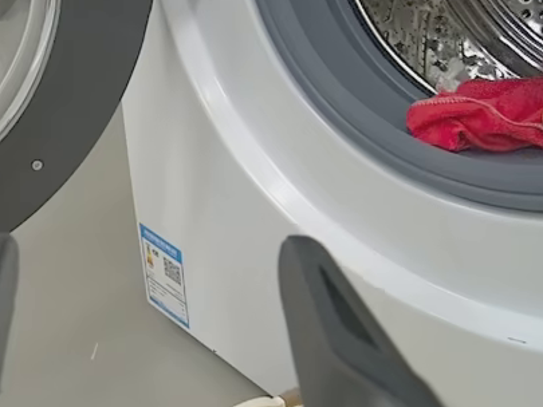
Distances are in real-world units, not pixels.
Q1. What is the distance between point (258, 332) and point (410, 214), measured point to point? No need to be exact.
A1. 22cm

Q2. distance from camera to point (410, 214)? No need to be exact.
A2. 46cm

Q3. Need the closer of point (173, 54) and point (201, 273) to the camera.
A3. Point (173, 54)

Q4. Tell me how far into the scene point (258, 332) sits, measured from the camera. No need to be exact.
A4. 62cm

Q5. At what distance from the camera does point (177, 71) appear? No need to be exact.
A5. 53cm

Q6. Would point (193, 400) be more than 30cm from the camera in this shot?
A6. Yes

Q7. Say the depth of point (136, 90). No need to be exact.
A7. 59cm

